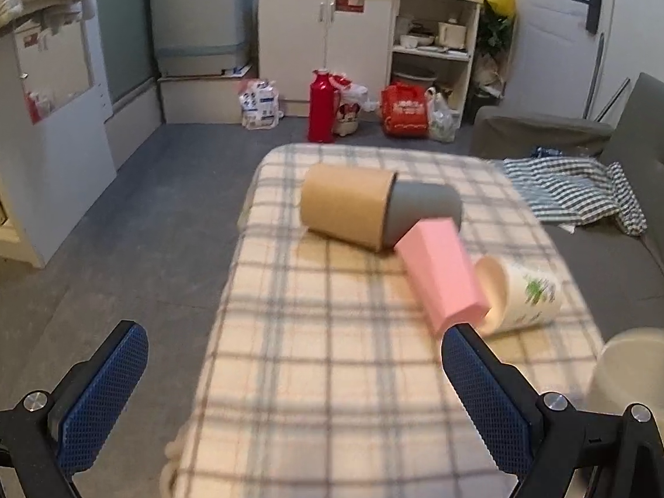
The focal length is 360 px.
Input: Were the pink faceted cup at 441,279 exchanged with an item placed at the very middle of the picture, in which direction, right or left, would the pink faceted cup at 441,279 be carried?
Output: Left
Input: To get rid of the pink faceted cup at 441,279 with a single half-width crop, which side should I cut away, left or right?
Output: Right
